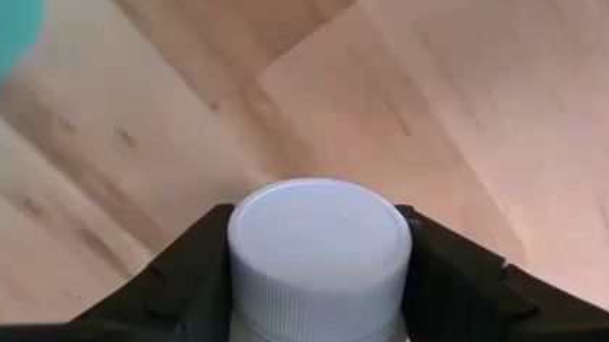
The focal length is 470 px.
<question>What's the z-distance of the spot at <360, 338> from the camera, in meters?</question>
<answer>About 0.085 m.</answer>
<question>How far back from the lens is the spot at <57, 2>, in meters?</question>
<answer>Estimated at 0.102 m.</answer>
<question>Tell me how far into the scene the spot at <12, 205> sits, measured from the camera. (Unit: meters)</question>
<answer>That's 0.129 m.</answer>
